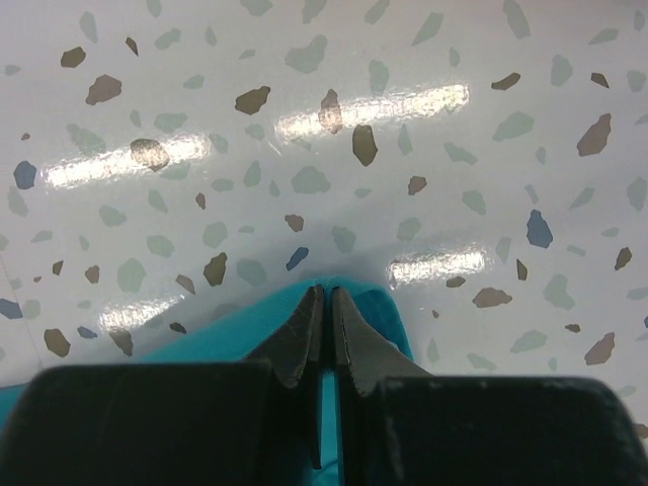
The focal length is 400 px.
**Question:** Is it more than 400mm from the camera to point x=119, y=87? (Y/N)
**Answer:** N

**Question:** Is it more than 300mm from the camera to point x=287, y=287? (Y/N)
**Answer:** N

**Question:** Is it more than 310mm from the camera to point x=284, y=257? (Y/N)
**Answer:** N

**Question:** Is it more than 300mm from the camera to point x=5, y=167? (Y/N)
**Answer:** N

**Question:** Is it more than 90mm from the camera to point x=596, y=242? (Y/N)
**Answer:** Y

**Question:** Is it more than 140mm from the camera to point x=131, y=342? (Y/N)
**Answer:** Y

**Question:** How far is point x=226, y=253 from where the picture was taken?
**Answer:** 219mm

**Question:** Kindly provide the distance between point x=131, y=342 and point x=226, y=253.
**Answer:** 82mm

